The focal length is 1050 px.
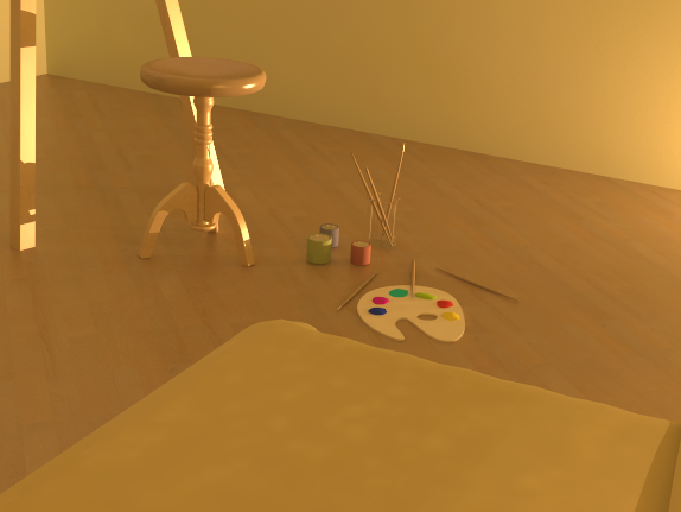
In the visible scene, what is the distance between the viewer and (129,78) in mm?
5213

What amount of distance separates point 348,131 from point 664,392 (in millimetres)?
2518

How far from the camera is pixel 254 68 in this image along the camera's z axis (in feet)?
10.1

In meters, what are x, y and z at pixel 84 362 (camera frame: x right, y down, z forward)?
(-0.59, 0.25, 2.49)

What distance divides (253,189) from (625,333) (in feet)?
5.10

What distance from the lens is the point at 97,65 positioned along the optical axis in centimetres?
527

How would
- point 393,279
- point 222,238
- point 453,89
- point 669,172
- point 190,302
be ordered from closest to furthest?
1. point 190,302
2. point 393,279
3. point 222,238
4. point 669,172
5. point 453,89

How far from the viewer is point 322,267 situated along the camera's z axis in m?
3.13

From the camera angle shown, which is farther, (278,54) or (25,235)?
(278,54)

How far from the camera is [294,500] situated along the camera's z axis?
125 centimetres

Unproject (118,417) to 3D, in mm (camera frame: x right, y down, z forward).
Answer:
(-294, 215, 1431)

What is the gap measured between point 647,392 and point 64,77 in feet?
12.4

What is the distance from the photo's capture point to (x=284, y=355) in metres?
1.61

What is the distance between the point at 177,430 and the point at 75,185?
2.49m

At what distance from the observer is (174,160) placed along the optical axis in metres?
4.10

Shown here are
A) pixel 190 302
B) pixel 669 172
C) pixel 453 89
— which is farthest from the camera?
pixel 453 89

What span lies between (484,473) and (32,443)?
3.78 feet

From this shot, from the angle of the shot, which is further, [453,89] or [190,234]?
[453,89]

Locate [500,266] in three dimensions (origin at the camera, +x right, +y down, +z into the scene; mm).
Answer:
(493, 33, 3220)

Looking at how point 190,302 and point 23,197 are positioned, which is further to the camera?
point 23,197

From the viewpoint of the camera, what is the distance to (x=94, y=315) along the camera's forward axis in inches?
108

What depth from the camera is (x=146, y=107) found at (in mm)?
4892

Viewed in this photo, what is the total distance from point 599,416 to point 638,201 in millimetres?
2657
